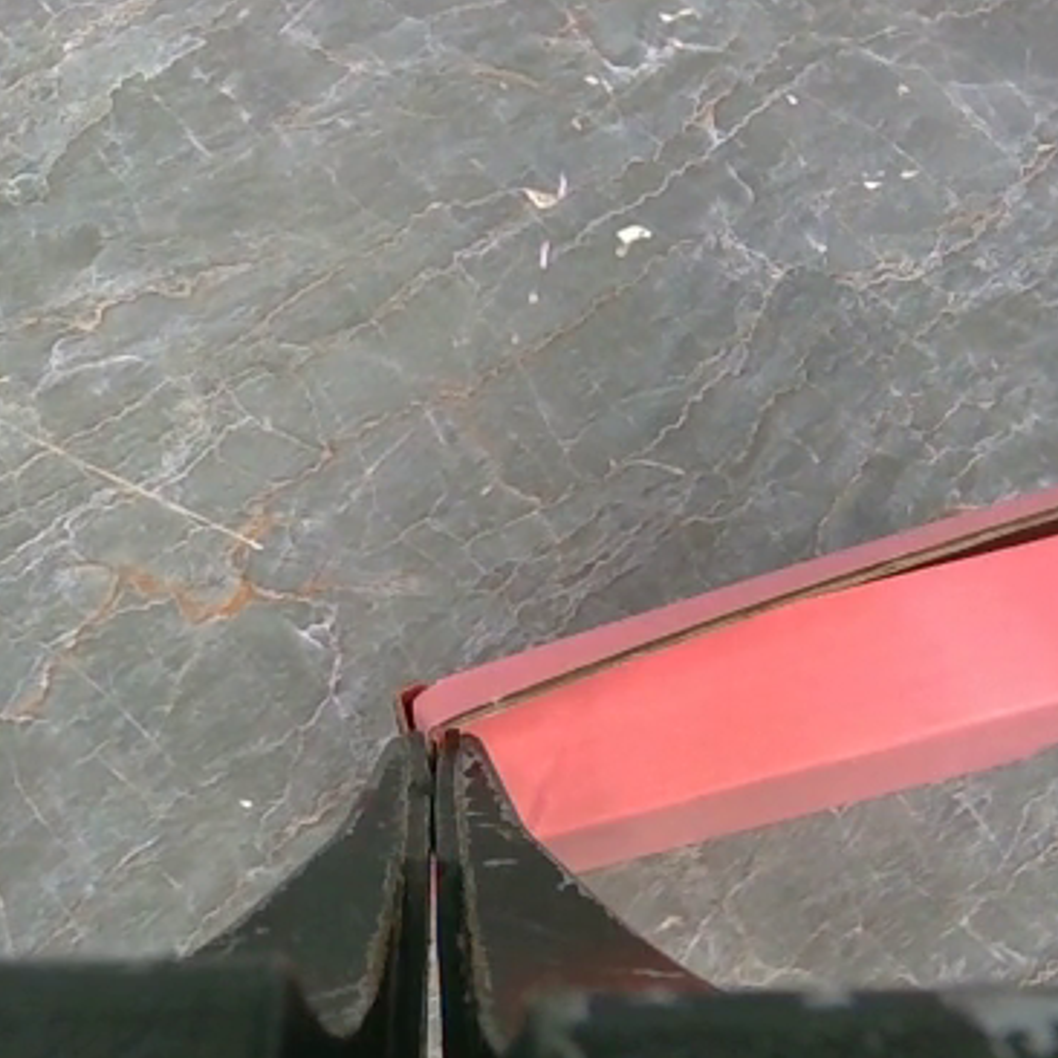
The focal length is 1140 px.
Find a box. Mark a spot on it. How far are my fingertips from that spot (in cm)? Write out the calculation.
Where the fingertips would meet: pixel (436, 773), depth ≈ 14.9 cm
Box: pixel (966, 643), depth ≈ 16.2 cm
Forward = object depth - fingertip depth = 16.2 - 14.9 = 1.3 cm
Right of the fingertips ≈ 7.6 cm
Down from the fingertips ≈ -1.7 cm
Straight-line distance = √(forward² + right² + down²) = √(1.3² + 7.6² + (-1.7)²) = 7.9 cm
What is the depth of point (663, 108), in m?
0.296
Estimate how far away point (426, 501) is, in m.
0.255
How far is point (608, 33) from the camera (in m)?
0.306
